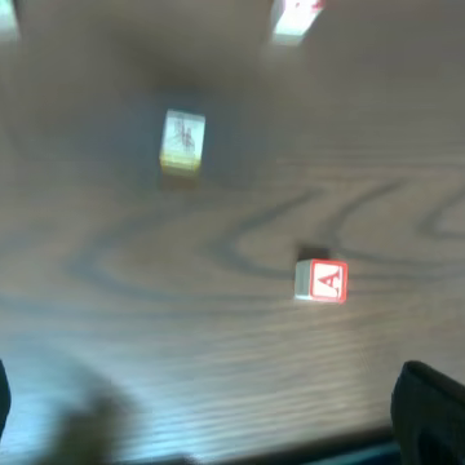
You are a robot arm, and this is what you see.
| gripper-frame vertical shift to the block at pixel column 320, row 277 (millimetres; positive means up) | -98 |
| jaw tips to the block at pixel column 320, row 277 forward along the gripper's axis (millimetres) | 201 |
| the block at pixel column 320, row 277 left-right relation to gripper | right |
